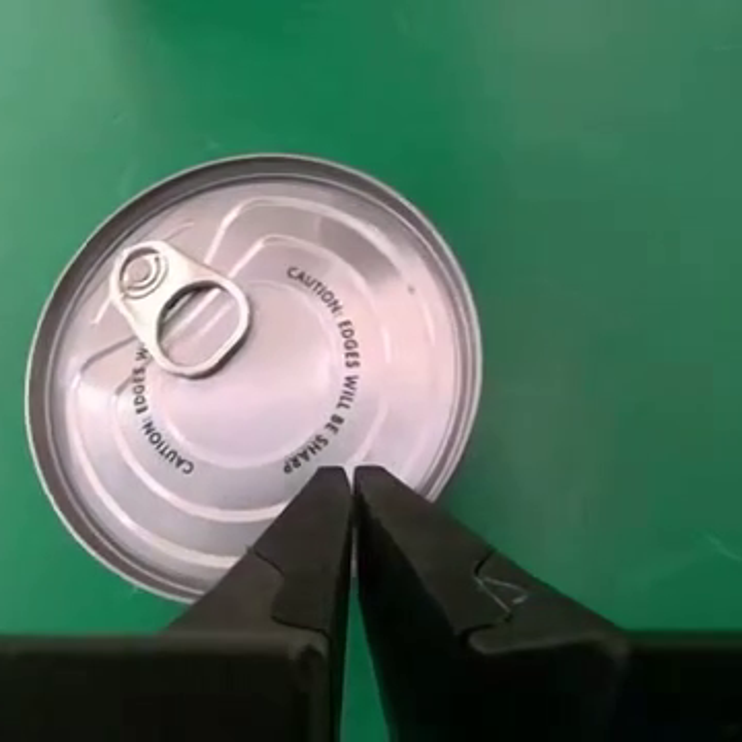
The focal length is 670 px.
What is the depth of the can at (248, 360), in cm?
12.2
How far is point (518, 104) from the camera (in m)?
0.158
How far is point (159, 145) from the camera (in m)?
0.178
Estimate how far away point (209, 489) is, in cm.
11.5
